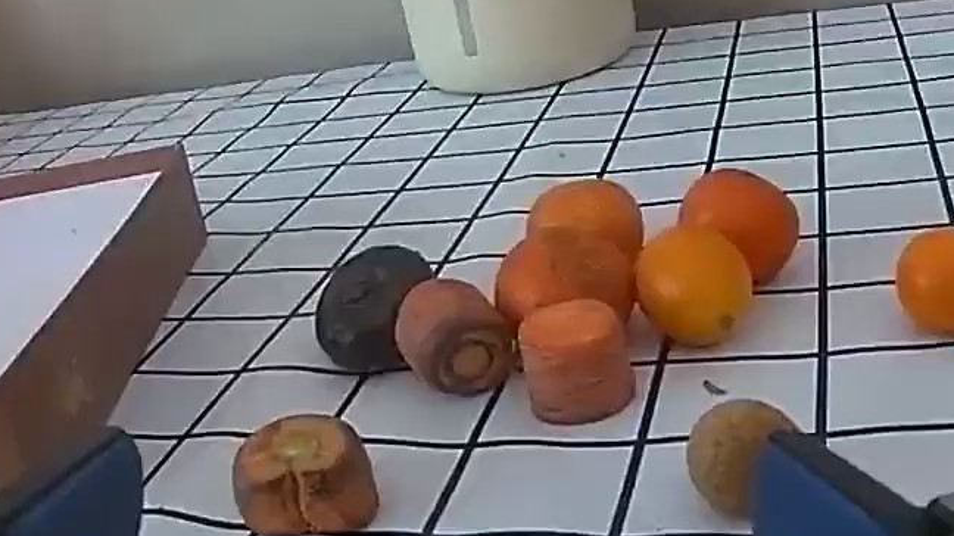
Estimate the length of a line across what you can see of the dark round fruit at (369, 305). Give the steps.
Real size ~ 4.2 cm
Opposite edges: (349, 370), (389, 245)
Apparent size = sqrt((389 - 349)**2 + (370 - 245)**2) = 131 px
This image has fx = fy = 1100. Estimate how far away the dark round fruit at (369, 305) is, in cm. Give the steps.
Depth = focal length * real size / apparent size = 1100 * 4.2 / 131 = 35.3 cm
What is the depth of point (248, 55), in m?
0.810
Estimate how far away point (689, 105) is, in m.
0.532
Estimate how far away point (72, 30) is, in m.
0.855
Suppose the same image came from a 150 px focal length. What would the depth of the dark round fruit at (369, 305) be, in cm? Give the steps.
Depth = focal length * real size / apparent size = 150 * 4.2 / 131 = 4.8 cm
